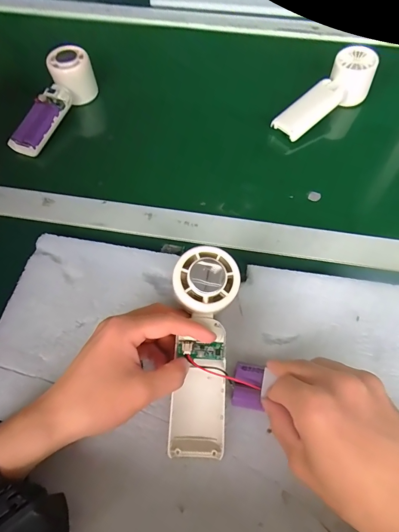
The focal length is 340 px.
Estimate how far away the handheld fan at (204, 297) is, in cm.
27.7
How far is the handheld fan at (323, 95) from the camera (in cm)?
46.5
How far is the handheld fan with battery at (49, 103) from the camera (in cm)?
45.0
